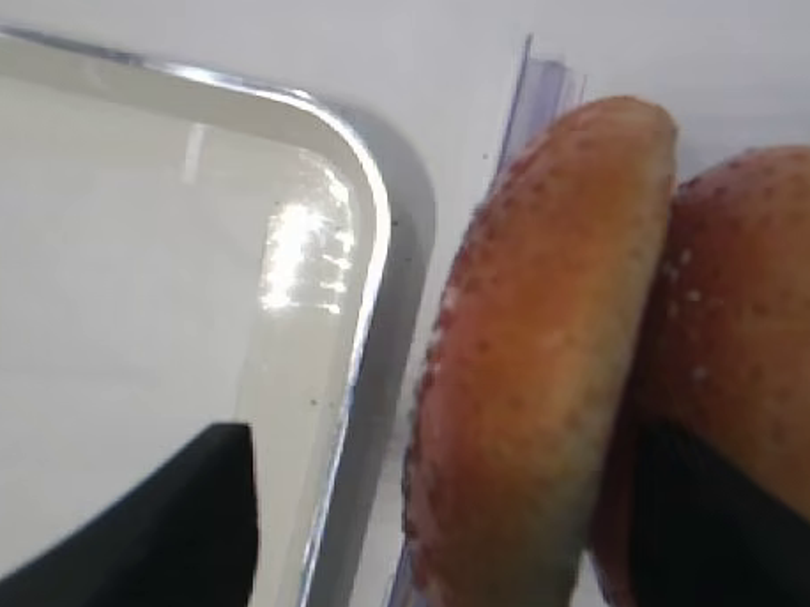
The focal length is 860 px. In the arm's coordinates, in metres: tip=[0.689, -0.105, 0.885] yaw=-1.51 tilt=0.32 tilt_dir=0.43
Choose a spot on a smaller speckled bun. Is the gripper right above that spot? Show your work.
Smaller speckled bun: pixel (556, 262)
Where the gripper would land: (442, 478)
Gap right in the picture ≈ 0.015 m
Gap up in the picture ≈ 0.031 m
Picture right, in the arm's axes = (cos(yaw), sin(yaw)) = (cos(-1.51), sin(-1.51)) = (0.061, -0.998)
Picture up, in the arm's axes = (-sin(yaw), cos(yaw)) = (0.998, 0.061)
Move = gap right * picture right + gap up * picture up = 0.015 * (0.061, -0.998) + 0.031 * (0.998, 0.061) = (0.032, -0.013) m
Target = tip + move = (0.689, -0.105) + (0.032, -0.013) = (0.721, -0.118) m
Distance to move = sqrt(0.032^2 + (-0.013)^2) = 0.035 m
Lined up (within 0.02 m)? 0.035 >= 0.02, so no
